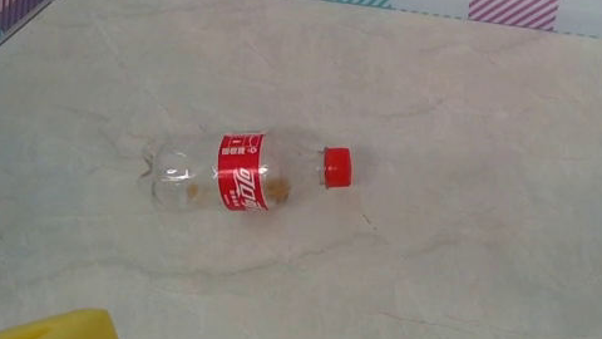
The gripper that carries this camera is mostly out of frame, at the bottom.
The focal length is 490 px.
measured fingertip distance to the small printed label (millimetres): 280
